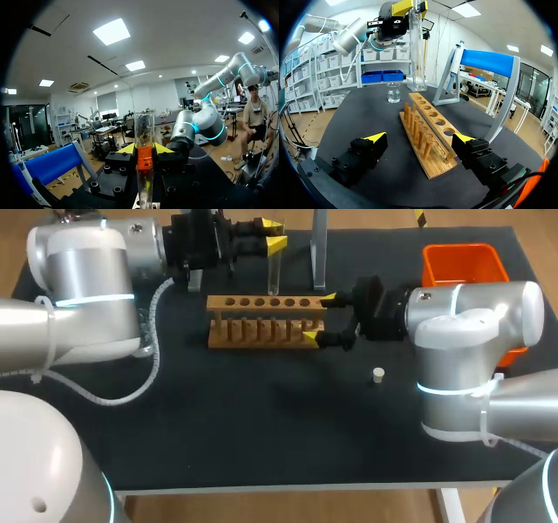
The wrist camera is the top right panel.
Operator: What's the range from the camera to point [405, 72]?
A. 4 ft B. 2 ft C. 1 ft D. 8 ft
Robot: D
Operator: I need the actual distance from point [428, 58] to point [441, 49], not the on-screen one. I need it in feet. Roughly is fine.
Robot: 2 ft.
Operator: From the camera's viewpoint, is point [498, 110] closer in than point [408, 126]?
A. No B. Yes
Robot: A
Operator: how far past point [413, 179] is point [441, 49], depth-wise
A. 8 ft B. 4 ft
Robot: A
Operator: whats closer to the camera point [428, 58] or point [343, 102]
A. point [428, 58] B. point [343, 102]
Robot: B
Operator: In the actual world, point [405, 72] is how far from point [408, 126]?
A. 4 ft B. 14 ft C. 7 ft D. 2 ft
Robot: C
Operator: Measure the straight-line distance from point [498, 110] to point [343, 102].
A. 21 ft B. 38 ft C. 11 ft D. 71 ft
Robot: C
